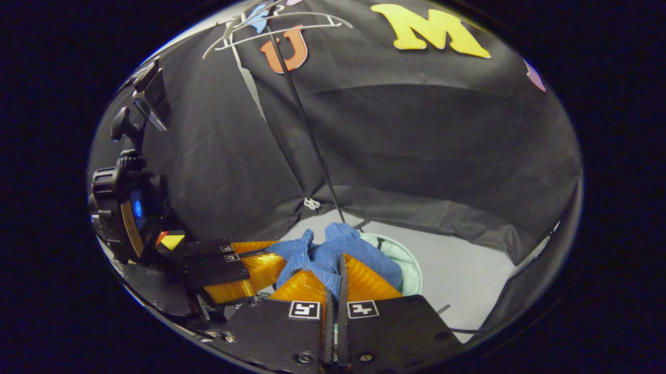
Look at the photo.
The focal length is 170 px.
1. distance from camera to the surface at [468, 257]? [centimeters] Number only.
68.9
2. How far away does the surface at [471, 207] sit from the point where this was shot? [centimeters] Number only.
68.4
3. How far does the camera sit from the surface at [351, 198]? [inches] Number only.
49.7
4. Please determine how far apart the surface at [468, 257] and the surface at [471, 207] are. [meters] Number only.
0.361
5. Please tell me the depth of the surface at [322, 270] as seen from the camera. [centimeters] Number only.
10.4
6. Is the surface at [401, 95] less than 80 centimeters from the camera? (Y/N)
Y
